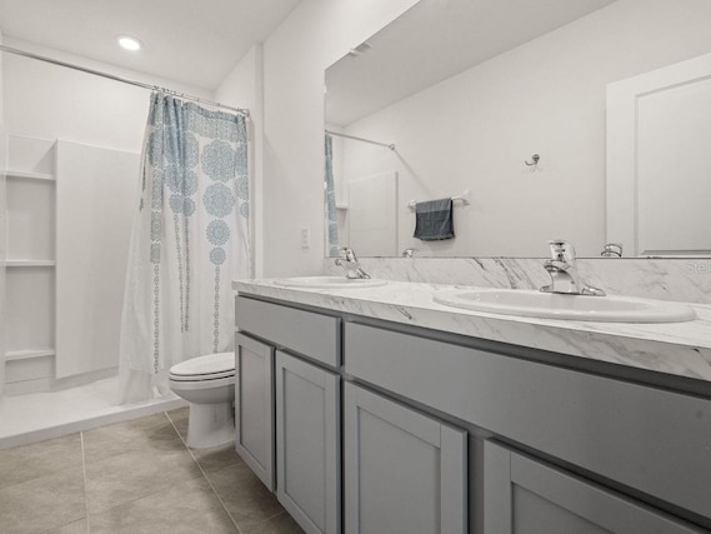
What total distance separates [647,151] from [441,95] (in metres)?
0.74

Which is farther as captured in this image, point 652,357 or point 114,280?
point 114,280

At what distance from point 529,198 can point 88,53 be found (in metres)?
3.16

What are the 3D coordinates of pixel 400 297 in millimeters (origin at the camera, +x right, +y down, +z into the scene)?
(124, 84, 1057)

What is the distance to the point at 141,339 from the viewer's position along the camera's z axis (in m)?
2.29

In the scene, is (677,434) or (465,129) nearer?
(677,434)

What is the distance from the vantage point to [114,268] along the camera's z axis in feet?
9.21

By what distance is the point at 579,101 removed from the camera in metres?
1.11

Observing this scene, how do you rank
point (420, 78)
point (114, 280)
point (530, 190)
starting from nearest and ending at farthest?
point (530, 190)
point (420, 78)
point (114, 280)

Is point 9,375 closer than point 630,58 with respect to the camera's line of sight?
No

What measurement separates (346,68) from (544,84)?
1023mm

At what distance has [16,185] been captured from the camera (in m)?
2.50

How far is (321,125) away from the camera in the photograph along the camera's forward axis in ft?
6.71

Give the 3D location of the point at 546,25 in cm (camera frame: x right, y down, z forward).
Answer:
(59, -74, 118)

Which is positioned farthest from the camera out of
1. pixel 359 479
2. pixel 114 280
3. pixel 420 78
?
pixel 114 280

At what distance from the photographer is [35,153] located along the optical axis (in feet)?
8.39

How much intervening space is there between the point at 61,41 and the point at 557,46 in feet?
10.1

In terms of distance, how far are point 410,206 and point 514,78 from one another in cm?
59

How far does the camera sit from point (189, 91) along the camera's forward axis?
10.5 feet

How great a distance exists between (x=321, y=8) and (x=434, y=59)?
928 millimetres

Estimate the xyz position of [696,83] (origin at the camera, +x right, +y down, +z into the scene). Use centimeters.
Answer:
(81, -44, 91)

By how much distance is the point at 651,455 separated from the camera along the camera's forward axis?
1.64 feet

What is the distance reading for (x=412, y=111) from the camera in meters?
1.58
